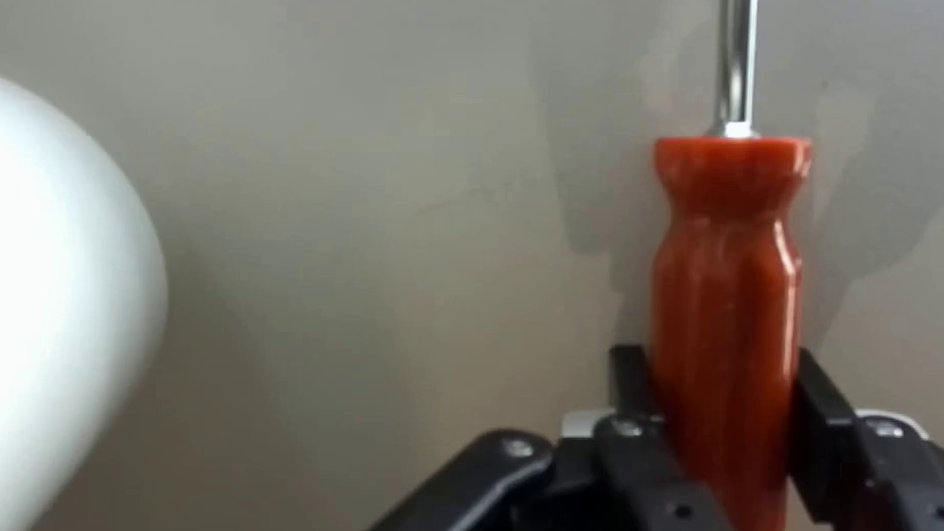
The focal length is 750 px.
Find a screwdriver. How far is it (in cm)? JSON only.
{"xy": [733, 231], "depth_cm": 13.9}
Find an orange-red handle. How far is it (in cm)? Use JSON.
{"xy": [726, 318], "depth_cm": 14.0}
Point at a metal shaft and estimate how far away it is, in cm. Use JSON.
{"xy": [737, 38], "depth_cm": 14.7}
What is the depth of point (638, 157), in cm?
15.9
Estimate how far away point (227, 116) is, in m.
0.147
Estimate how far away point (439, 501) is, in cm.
10.5
